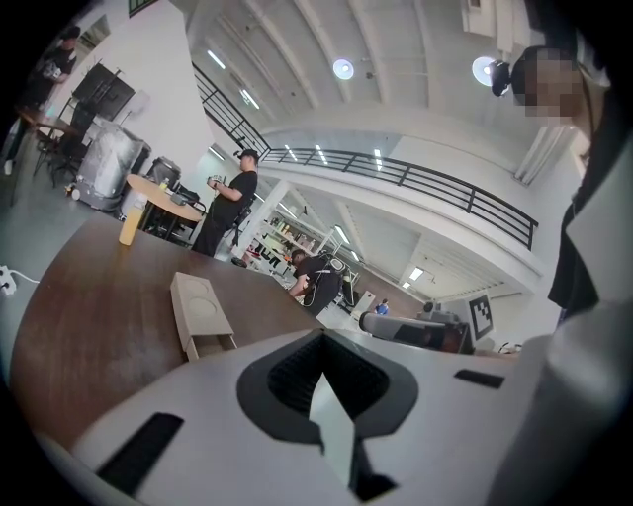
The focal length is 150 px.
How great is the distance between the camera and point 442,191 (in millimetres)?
2123

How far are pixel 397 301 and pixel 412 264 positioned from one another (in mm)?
2562

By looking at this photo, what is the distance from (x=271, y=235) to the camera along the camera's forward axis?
10.786 ft

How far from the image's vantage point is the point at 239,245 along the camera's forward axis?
3467mm

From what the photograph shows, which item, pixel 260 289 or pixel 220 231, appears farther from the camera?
pixel 220 231

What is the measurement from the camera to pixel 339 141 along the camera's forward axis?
203.65 inches

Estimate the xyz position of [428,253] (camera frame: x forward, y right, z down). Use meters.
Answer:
(3.032, 2.529, -0.034)

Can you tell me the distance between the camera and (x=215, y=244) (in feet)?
5.00

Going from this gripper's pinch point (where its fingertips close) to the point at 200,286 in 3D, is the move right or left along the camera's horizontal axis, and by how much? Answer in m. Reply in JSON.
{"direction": "left", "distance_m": 0.392}

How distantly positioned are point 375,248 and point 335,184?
117.63 inches

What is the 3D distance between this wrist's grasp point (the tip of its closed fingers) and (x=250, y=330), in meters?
0.50

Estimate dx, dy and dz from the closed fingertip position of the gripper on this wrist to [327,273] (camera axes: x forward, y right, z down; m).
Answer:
(1.634, 0.087, 0.163)

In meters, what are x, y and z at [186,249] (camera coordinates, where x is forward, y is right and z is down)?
(0.635, -0.702, -0.029)

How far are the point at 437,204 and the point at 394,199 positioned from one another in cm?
69.7

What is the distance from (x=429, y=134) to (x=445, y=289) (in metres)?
4.54

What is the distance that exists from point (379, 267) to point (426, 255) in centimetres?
328.4

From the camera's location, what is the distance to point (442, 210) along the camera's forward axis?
1.83 m

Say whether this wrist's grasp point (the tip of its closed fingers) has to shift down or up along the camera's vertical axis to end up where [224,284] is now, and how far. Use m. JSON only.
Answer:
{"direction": "down", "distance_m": 0.086}

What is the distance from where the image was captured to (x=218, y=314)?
1.161 ft

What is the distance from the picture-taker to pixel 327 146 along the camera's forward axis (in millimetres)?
5781

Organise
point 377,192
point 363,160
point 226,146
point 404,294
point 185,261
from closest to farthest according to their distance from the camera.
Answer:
point 185,261, point 377,192, point 363,160, point 226,146, point 404,294

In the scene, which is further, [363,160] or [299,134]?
[299,134]

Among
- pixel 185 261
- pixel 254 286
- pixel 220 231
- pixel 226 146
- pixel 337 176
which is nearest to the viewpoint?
pixel 185 261

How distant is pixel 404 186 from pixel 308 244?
2.12 metres

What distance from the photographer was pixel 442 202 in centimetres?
187.6

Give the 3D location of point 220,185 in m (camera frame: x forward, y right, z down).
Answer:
(1.326, -1.053, -0.738)
